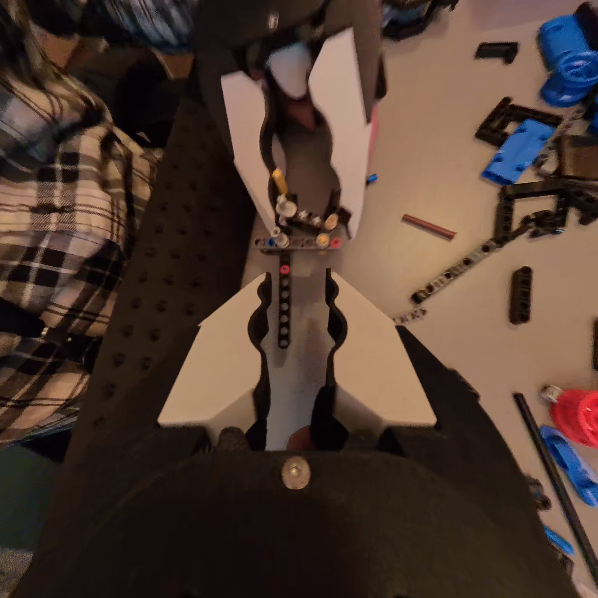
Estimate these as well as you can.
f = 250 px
Looking through the camera, the point at <472, 195> is about 19 centimetres away.
Looking through the camera, the point at <173, 162> is about 23 centimetres away.
Looking through the camera, the point at <147, 283> is about 20 centimetres away.
Looking through the camera, the point at <322, 142> is about 23 centimetres away.
Looking through the camera, the point at <589, 200> is about 17 centimetres away.
Looking through the camera, the point at <560, 433> is about 14 centimetres away.
The distance from the camera to the point at <465, 16> is 24 centimetres.
